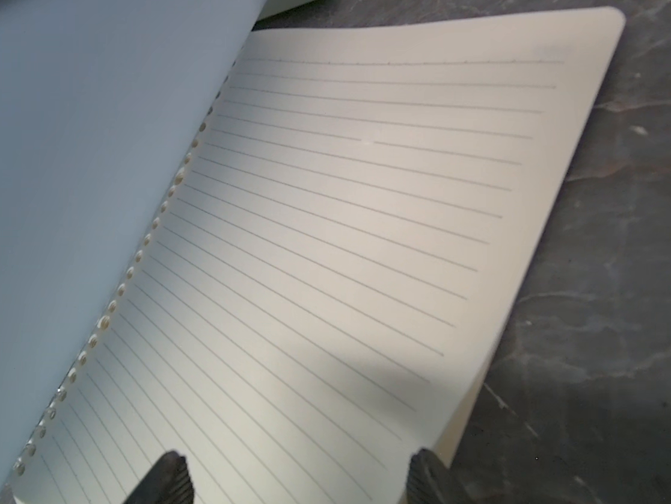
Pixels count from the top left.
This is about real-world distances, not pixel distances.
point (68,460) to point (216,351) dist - 10.1cm
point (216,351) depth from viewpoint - 16.0cm
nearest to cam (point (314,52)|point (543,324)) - point (543,324)
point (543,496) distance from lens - 10.2cm
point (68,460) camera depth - 18.5cm
